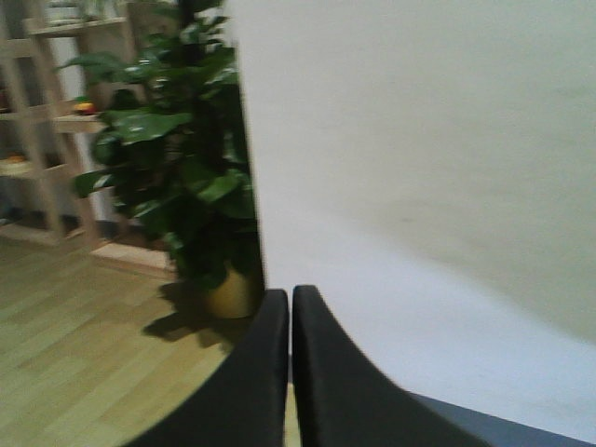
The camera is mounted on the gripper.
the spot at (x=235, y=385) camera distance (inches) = 2.7
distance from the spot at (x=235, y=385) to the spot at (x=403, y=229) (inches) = 34.8
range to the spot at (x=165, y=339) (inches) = 69.0
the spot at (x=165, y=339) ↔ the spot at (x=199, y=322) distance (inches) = 5.7
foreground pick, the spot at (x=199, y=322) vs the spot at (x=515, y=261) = spot at (x=515, y=261)
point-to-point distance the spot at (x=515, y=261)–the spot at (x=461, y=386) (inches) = 11.2
